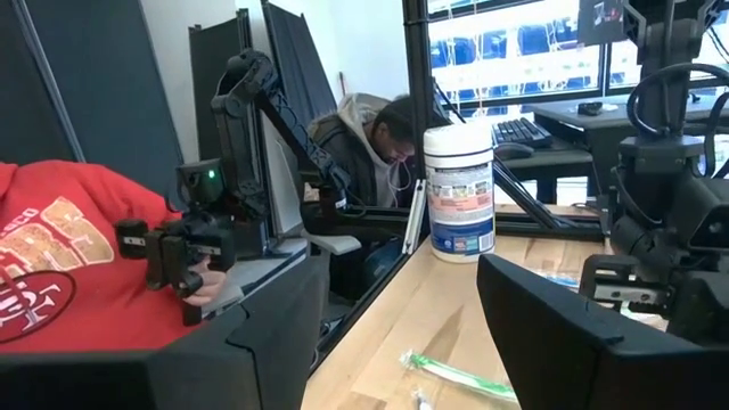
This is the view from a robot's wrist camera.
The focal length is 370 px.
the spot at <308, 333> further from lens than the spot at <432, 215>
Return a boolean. false
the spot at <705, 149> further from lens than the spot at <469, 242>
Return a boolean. false
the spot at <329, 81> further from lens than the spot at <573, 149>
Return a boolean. true
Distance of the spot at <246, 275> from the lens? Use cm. 253.5 cm
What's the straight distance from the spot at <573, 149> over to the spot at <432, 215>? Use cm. 56.9 cm
